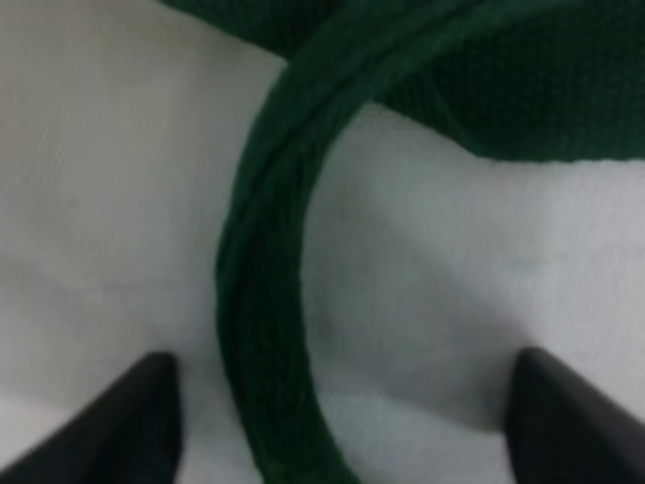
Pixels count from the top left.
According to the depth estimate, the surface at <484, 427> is 0.13 metres from the camera.
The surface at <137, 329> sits 0.13 metres from the camera.
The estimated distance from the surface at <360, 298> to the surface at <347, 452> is 0.04 metres.
